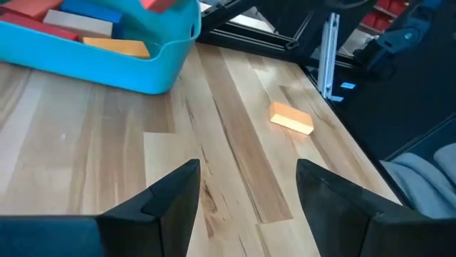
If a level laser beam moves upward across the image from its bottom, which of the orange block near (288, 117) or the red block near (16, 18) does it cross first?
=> the orange block
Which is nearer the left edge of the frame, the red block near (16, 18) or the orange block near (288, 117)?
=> the red block
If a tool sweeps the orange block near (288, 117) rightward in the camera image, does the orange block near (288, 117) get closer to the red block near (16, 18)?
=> no
